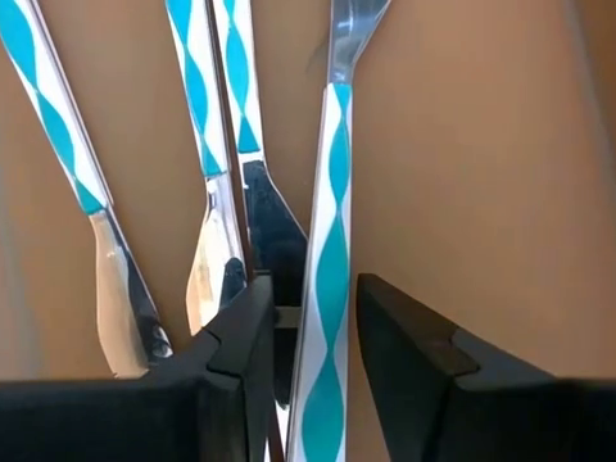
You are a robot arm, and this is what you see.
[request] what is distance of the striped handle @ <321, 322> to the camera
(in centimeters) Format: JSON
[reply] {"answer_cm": 10}
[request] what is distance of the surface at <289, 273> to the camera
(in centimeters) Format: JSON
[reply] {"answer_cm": 10}
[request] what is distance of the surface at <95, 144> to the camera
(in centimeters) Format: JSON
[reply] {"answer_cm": 10}
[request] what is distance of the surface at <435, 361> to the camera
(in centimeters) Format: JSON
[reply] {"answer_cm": 7}
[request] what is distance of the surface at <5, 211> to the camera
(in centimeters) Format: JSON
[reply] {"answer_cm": 10}
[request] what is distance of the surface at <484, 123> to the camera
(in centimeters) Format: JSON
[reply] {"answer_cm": 12}
